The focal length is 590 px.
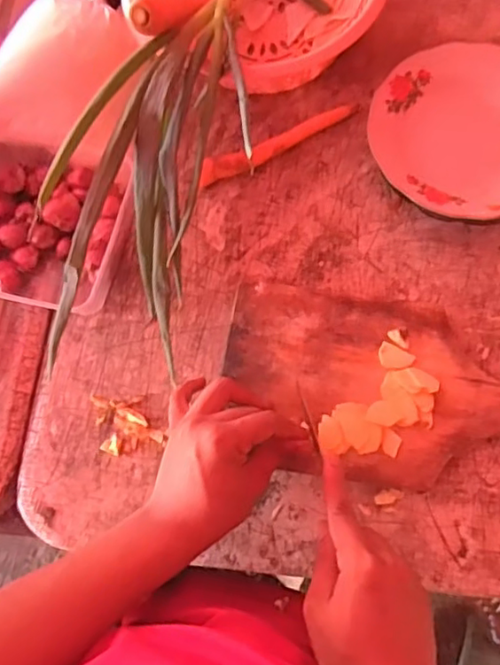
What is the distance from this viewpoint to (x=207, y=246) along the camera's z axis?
57.0 cm

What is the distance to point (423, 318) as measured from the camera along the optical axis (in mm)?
517

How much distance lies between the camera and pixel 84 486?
52.5cm

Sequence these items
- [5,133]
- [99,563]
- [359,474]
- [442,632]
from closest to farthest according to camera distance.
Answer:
[99,563] < [359,474] < [5,133] < [442,632]

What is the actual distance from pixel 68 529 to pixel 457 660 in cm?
98.4

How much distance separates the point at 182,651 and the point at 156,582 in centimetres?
7.1

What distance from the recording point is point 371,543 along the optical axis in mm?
414

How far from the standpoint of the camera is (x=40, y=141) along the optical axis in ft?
1.82

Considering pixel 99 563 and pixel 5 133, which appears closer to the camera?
pixel 99 563

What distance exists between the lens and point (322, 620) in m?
0.40

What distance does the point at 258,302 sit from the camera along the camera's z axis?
536 millimetres

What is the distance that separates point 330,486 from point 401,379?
11.7cm

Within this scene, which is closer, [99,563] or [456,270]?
[99,563]

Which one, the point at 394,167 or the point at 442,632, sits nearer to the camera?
the point at 394,167

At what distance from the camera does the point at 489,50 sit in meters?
0.54

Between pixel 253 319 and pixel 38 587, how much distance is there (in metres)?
0.27

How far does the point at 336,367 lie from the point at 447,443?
111 mm

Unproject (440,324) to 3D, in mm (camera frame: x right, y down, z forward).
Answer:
(168, -7, 515)

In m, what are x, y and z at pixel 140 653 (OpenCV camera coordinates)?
(-0.063, 0.186, 0.348)

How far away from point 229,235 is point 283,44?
215 mm

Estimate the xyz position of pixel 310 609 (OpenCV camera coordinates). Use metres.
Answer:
(0.042, 0.191, 0.409)

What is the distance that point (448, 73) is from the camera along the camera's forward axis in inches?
21.66

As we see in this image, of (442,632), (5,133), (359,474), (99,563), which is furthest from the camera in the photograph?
(442,632)
